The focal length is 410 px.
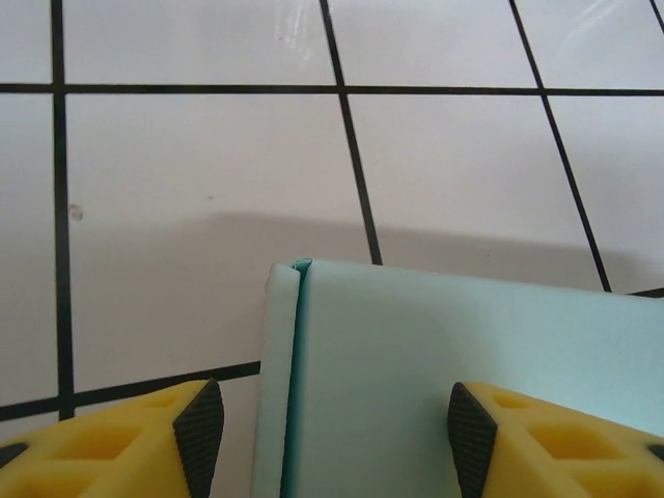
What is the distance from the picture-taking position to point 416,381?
97 millimetres

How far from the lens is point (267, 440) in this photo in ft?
0.298

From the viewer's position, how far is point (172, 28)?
5.98 inches

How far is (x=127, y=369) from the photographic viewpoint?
4.68 inches

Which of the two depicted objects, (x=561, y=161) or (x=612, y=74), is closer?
(x=561, y=161)

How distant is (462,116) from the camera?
175mm

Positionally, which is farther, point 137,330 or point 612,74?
point 612,74

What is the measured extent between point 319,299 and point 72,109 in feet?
0.354

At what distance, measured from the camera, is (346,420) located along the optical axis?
0.092 meters

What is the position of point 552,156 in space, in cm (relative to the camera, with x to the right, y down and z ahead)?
(9.9, -4.3, 18.2)

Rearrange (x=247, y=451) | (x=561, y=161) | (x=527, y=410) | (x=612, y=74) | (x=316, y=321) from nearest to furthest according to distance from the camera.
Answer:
(x=527, y=410) → (x=316, y=321) → (x=247, y=451) → (x=561, y=161) → (x=612, y=74)

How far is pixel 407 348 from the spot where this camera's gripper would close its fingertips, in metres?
0.021

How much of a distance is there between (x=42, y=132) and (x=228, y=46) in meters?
0.072

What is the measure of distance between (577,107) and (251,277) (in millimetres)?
174

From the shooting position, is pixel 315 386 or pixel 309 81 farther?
pixel 309 81

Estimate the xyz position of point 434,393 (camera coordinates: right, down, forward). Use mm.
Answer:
(25, 34, 98)

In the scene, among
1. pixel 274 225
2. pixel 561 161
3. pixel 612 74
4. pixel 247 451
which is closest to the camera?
pixel 247 451

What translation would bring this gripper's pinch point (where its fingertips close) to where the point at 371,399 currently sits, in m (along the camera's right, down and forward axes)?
(0.008, 0.000, 0.000)

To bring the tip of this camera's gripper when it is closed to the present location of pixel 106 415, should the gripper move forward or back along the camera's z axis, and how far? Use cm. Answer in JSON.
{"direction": "back", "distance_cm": 2.0}

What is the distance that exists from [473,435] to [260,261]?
3.28 inches

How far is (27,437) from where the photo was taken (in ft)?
0.218

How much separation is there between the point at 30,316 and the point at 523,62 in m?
0.222

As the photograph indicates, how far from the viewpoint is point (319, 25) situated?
0.169m

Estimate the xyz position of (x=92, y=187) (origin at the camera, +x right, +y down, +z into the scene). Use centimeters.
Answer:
(-7.6, -2.0, 13.0)

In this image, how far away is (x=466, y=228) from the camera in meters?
0.161

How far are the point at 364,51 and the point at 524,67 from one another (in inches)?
3.16

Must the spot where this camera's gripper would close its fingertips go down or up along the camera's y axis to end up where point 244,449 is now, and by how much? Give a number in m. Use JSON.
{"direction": "down", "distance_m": 0.025}
